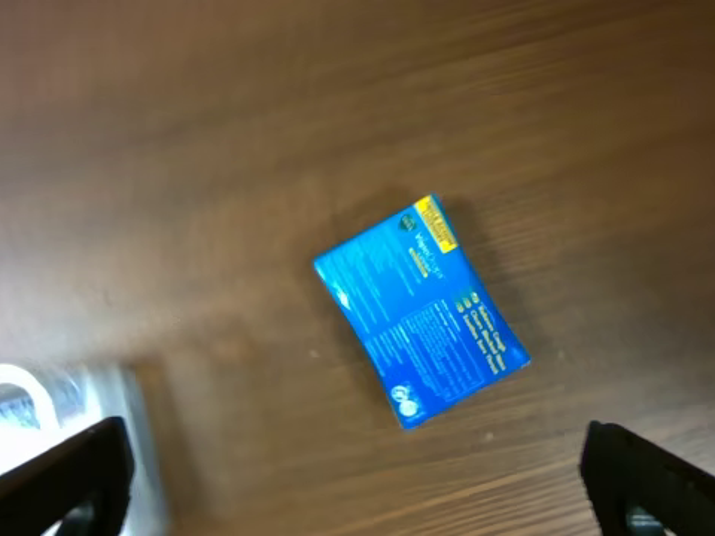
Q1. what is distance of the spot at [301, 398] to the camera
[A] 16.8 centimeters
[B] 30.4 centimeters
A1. [B]

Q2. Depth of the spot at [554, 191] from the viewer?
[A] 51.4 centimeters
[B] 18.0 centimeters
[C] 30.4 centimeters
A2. [C]

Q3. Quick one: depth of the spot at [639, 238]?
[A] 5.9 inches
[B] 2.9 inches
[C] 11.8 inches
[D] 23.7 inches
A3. [C]

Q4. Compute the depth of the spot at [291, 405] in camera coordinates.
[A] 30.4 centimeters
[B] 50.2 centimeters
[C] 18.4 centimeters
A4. [A]

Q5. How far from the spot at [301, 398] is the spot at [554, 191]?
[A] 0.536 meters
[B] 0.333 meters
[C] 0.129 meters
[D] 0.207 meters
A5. [D]

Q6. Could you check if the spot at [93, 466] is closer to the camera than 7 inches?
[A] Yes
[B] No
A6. [A]

